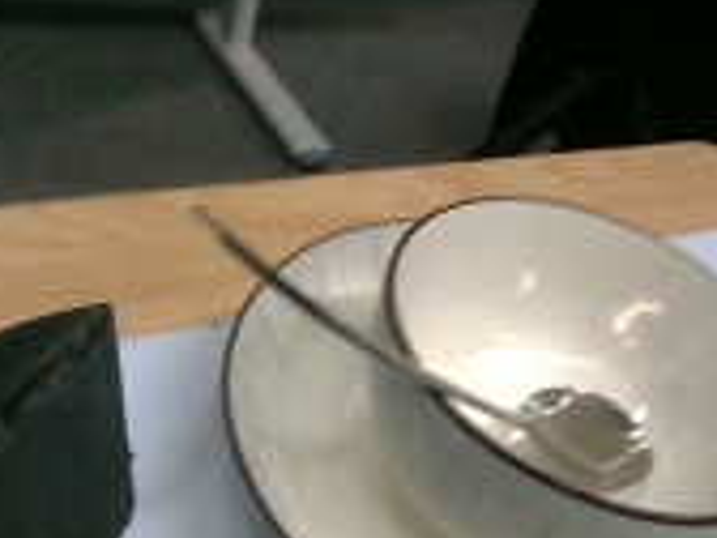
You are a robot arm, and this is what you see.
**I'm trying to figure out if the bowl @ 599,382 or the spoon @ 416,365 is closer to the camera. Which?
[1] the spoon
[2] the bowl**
[1]

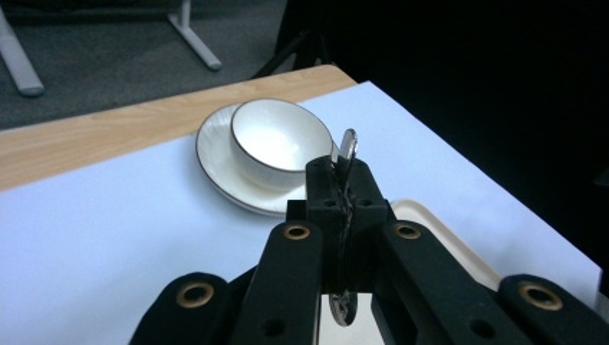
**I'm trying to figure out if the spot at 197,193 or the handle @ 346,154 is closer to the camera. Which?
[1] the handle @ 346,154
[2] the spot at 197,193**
[1]

